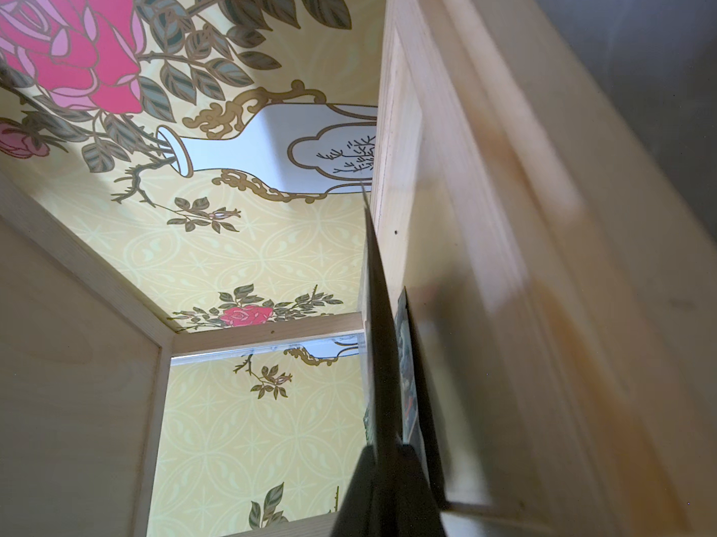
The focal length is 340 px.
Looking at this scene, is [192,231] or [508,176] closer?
[508,176]

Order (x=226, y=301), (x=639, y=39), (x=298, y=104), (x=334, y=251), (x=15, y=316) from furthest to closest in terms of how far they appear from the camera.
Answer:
(x=226, y=301)
(x=334, y=251)
(x=298, y=104)
(x=15, y=316)
(x=639, y=39)

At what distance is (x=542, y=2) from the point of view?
83 mm

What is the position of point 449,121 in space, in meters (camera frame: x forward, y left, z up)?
(0.086, -0.024, 0.035)

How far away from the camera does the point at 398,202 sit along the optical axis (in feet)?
0.54

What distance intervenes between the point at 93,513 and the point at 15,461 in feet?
0.24

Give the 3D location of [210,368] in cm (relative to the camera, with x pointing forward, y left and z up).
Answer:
(81.7, 33.7, -21.6)

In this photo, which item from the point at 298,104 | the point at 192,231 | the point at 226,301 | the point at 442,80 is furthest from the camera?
the point at 226,301

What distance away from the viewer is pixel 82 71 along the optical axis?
0.29m

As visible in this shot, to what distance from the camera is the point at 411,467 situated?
0.267ft

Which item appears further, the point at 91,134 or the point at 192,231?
the point at 192,231

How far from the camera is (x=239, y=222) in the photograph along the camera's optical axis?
471mm

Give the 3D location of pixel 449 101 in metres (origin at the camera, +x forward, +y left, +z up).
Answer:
(0.084, -0.023, 0.039)

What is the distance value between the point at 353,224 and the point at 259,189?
141 millimetres

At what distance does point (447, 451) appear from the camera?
12.3 centimetres

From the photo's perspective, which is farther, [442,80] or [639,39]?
[442,80]

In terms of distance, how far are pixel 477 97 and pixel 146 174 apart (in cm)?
40.1

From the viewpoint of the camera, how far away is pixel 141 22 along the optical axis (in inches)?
10.17

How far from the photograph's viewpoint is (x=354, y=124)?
1.145ft

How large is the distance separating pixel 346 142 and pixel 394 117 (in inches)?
8.97

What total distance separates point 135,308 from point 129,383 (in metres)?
0.05

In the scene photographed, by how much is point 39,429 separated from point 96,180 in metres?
0.28

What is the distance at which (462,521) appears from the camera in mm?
112
